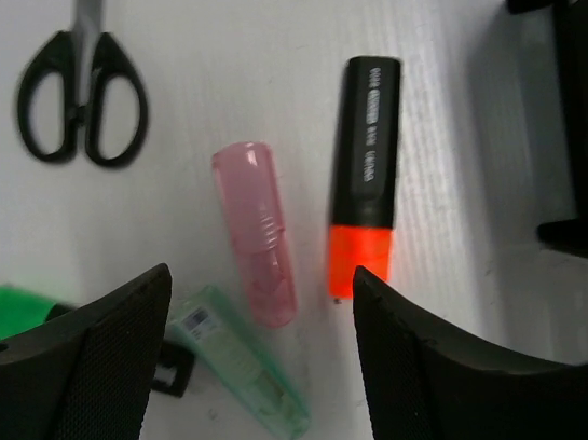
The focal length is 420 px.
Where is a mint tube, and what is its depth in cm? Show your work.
Location: (240, 363)
Edge pixels: (188, 298), (295, 439)
Size in pixels = √((295 − 188)² + (439 − 298)²) = 177 px
Actual size ≈ 8.8 cm
Distance = focal length × actual size / size in pixels = 420 × 8.8 / 177 = 20.9 cm
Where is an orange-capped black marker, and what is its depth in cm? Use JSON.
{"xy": [366, 169], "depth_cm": 18.0}
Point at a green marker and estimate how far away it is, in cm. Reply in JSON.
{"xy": [13, 311], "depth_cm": 20.1}
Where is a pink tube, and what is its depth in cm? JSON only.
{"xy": [257, 234], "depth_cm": 19.2}
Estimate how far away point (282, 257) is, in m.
0.195
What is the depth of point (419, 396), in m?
0.080
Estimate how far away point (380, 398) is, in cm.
11.0
